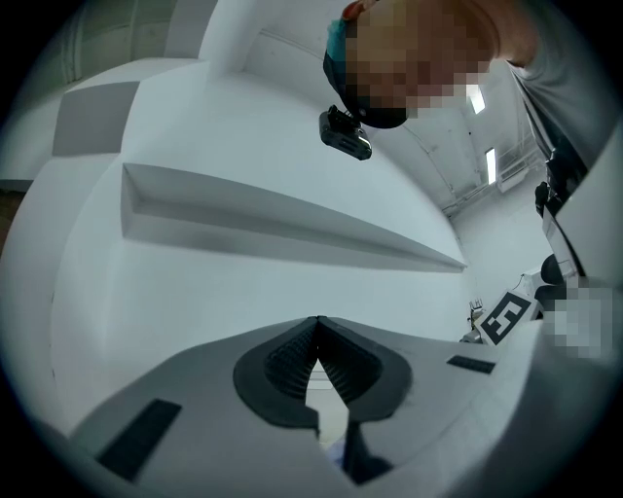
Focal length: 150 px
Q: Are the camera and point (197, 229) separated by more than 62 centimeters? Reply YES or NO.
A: NO.
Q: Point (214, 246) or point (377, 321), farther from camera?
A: point (377, 321)
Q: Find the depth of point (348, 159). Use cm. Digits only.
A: 79.6
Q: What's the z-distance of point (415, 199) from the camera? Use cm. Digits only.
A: 135.4
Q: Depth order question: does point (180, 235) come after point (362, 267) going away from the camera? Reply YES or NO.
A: NO.
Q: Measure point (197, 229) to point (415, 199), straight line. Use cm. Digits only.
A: 180.2
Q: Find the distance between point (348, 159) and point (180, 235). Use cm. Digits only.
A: 90.8
